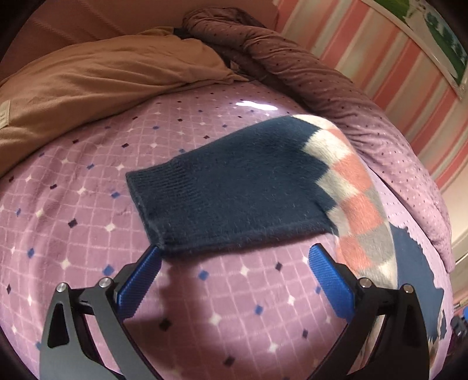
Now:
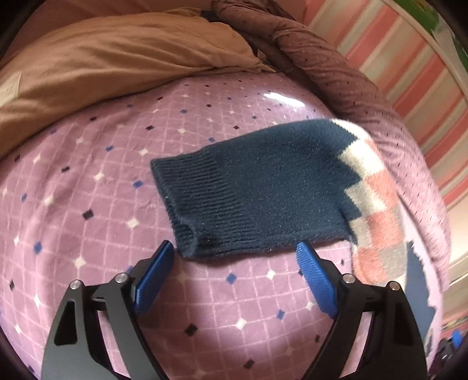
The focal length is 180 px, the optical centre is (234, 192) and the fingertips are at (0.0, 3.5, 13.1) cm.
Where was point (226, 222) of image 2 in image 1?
[195, 222]
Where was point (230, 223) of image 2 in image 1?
[199, 222]
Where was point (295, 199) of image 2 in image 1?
[266, 197]
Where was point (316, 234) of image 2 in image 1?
[290, 228]
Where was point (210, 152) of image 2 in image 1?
[178, 161]
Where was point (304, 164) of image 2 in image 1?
[271, 162]
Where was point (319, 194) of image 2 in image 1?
[292, 190]
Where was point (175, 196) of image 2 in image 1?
[146, 202]
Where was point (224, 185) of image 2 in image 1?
[192, 189]
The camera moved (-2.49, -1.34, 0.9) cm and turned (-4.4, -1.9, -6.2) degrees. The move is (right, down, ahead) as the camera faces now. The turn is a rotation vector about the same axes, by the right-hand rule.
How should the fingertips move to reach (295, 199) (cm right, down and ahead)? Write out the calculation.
Same point in image 1: (266, 197)
Lens distortion: too large to triangulate
Depth by eye ≈ 17.5 cm
Right of the camera ≈ 6.2 cm
Down from the camera ≈ 0.8 cm
From the fingertips = (right, down, depth) - fingertips = (6.2, 0.8, 17.5) - (0.0, 3.5, 13.1) = (6.2, -2.7, 4.4) cm
Between the fingers? no
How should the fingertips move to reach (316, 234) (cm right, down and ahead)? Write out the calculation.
Same point in image 1: (290, 228)
Lens distortion: too large to triangulate
Depth by eye ≈ 16.6 cm
Right of the camera ≈ 8.4 cm
Down from the camera ≈ 4.4 cm
From the fingertips = (right, down, depth) - fingertips = (8.4, 4.4, 16.6) - (0.0, 3.5, 13.1) = (8.4, 0.9, 3.5) cm
Between the fingers? no
